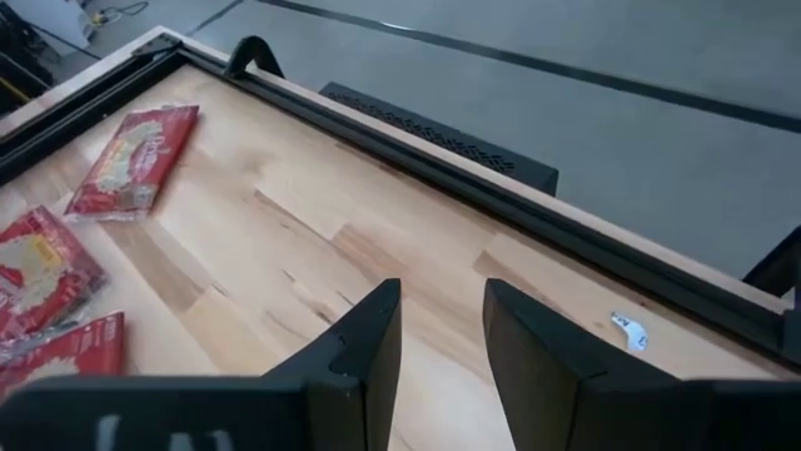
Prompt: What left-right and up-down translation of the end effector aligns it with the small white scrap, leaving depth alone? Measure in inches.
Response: right by 5.4, down by 3.9

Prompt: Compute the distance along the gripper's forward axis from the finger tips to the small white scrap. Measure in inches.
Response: 5.2

